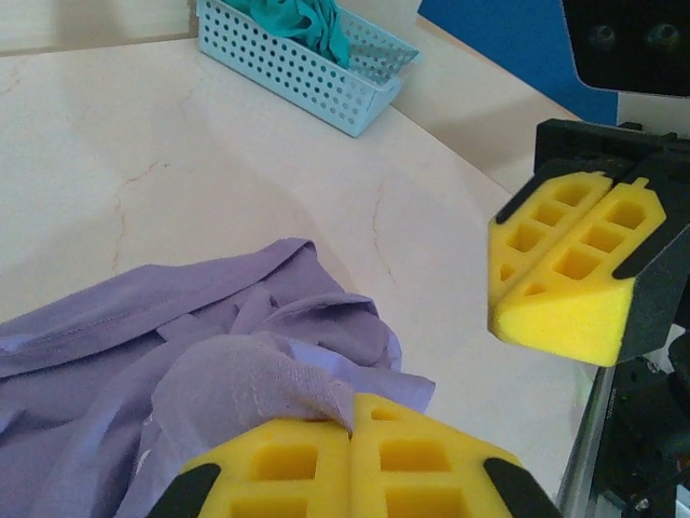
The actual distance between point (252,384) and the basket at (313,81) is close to 21 in.
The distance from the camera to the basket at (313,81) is 22 in.
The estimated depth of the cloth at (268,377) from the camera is 3 in.
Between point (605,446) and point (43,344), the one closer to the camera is point (43,344).
